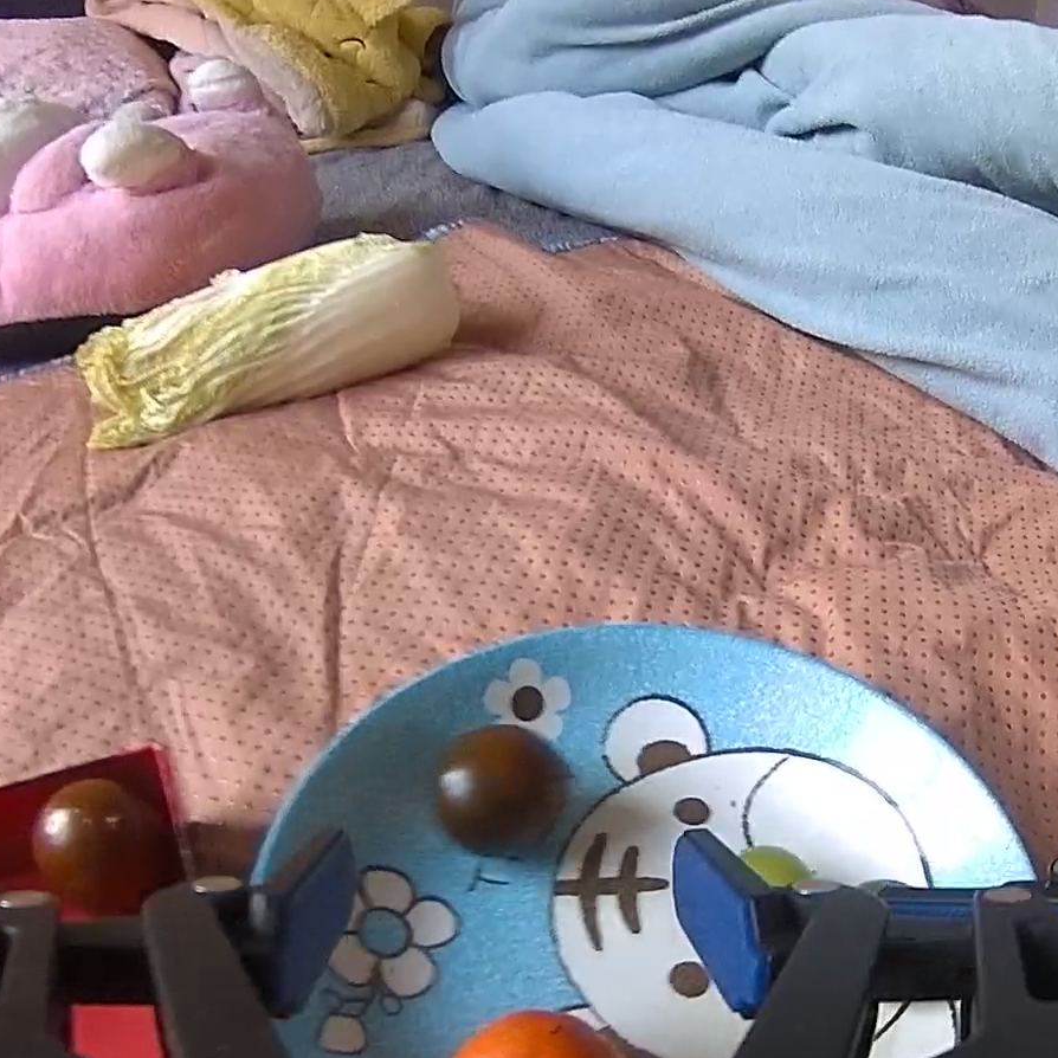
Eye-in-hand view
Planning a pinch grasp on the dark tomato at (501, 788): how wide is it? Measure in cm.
3.4
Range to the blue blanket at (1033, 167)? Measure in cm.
42.0
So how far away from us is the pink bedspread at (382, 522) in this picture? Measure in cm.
35.8
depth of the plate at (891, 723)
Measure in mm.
246
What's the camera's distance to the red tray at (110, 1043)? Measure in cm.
19.0
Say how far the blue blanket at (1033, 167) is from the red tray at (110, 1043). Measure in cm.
62.5
